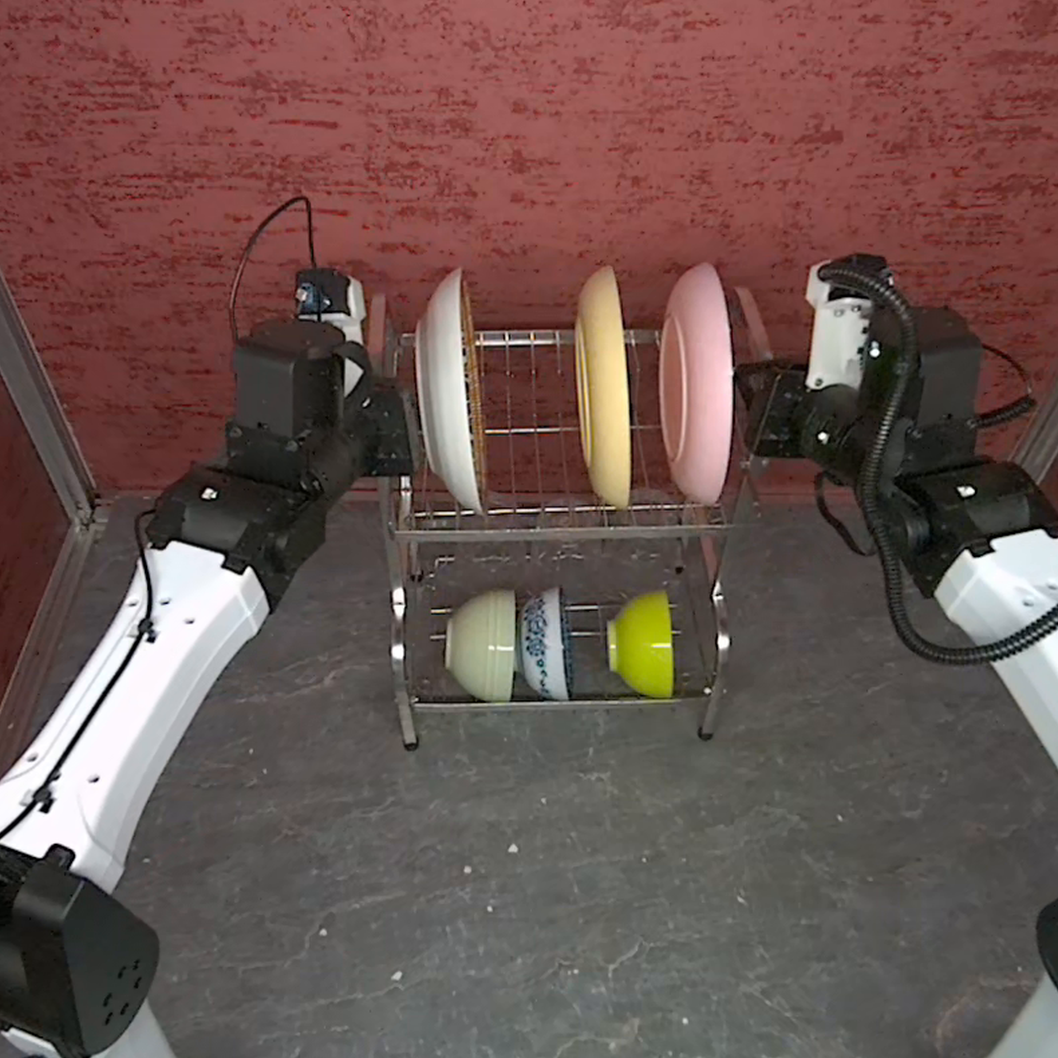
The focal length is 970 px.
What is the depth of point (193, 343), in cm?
109.1
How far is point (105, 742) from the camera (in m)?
0.472
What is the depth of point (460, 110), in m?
0.880
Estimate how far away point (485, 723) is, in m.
1.027
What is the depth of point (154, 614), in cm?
51.1
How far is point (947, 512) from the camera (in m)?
0.560
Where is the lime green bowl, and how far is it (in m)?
(642, 636), 0.935 m
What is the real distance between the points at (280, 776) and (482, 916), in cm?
25.6
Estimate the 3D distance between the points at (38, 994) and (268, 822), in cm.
51.0
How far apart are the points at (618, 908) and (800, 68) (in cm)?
77.2
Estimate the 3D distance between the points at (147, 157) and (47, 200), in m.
0.123
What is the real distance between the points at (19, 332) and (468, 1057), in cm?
87.6
